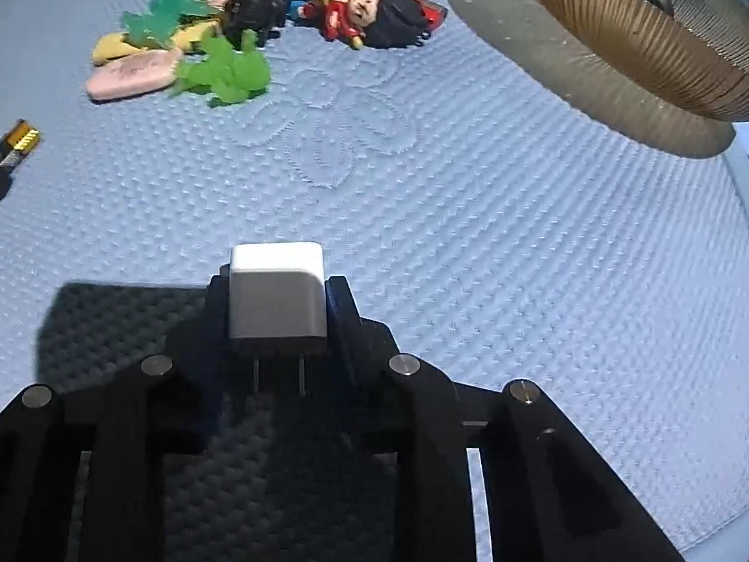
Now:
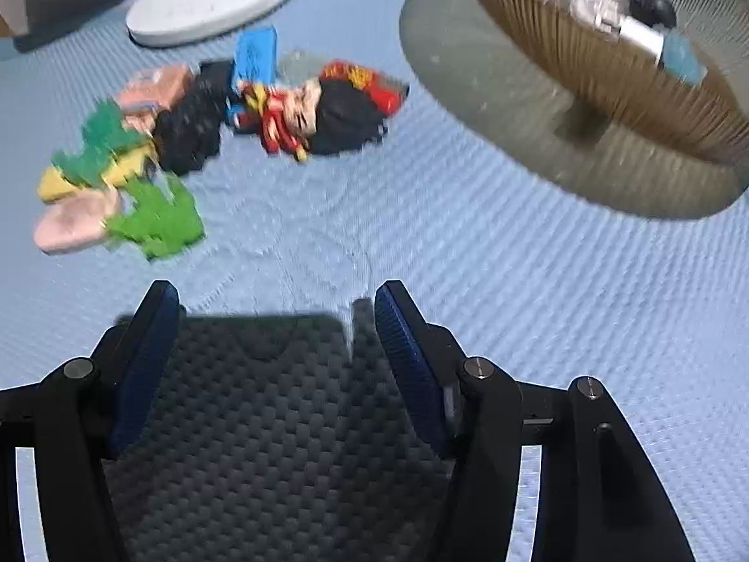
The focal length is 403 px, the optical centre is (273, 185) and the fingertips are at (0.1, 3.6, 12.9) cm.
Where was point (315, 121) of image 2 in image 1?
[375, 13]
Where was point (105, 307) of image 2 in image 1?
[161, 143]
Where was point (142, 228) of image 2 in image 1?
[210, 74]
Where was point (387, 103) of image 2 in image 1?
[431, 16]
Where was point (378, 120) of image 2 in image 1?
[425, 26]
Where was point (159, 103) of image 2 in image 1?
out of view
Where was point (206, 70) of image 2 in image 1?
out of view
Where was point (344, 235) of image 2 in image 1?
[395, 101]
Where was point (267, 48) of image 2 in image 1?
out of view
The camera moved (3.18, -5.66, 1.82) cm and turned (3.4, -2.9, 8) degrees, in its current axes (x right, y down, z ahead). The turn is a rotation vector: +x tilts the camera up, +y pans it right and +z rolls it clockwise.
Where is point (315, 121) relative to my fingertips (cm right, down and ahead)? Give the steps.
Same point in image 1: (375, 13)
Lens distortion: too large to triangulate
Depth by eye: about 17.3 cm
Right of the camera = (x - centre x) * depth / focal length = (315 - 273) * 17.3 / 403 = 1.8 cm
Down from the camera = (y - centre y) * depth / focal length = (121 - 185) * 17.3 / 403 = -2.7 cm
From the fingertips = (right, down, depth) - fingertips = (1.8, -2.7, 17.3) - (0.1, 3.6, 12.9) = (1.7, -6.3, 4.4) cm
Between the fingers? no
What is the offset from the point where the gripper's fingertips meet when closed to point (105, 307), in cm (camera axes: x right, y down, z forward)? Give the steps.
Same point in image 1: (161, 143)
Lens distortion: too large to triangulate
Depth by eye: about 16.5 cm
Right of the camera: about -7.6 cm
Down from the camera: about 5.5 cm
From the fingertips = (right, down, depth) - fingertips = (-7.6, 5.5, 16.5) - (0.1, 3.6, 12.9) = (-7.7, 1.9, 3.6) cm
Between the fingers? no
